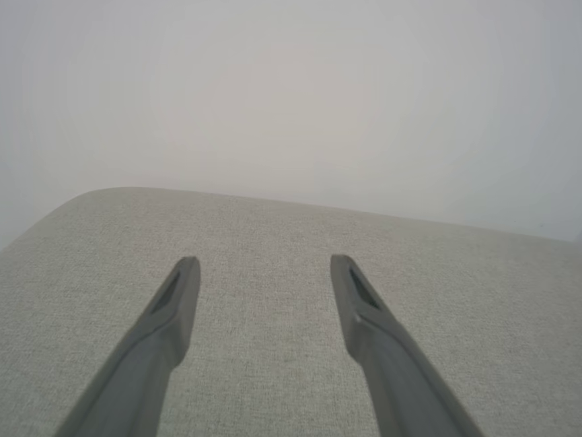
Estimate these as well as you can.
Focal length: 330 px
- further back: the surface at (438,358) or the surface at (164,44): the surface at (164,44)
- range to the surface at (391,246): 37.5 centimetres
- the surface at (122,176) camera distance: 67.1 centimetres
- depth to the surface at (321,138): 64.6 centimetres
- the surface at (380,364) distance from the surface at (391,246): 31.5 centimetres
